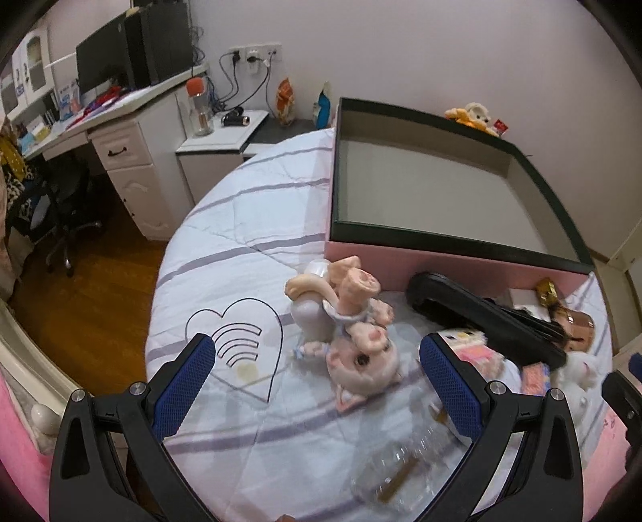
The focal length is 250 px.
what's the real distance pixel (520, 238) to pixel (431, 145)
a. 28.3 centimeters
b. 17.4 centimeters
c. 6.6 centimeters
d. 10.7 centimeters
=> b
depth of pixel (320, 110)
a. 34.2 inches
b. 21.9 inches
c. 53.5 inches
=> a
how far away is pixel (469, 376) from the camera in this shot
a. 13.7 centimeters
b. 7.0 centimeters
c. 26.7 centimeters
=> b
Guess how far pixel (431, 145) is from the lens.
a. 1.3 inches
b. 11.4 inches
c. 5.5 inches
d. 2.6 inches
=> b
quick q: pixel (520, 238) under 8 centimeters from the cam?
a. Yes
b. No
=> b
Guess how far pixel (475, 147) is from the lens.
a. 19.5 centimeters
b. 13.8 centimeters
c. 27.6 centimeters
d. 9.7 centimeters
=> c
